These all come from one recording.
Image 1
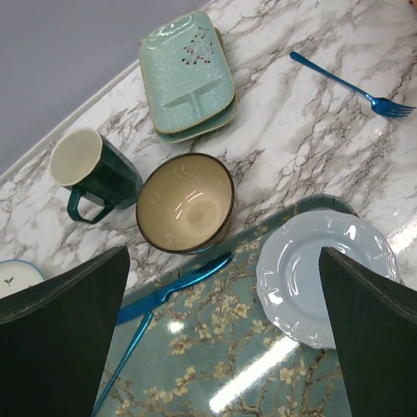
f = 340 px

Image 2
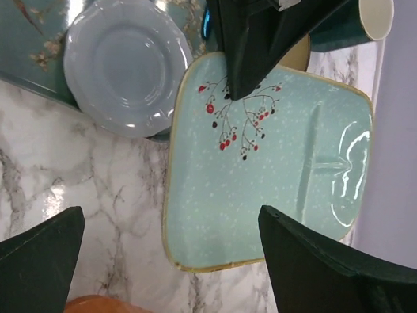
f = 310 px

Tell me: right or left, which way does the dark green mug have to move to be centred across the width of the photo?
left

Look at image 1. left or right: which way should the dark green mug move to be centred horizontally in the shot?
right

